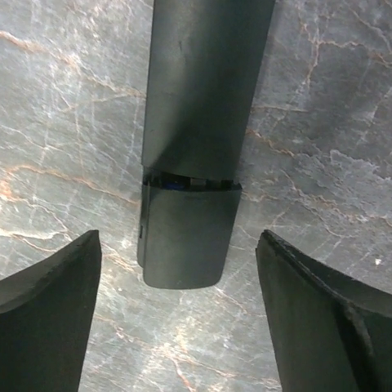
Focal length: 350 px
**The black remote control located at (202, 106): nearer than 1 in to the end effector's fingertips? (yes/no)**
no

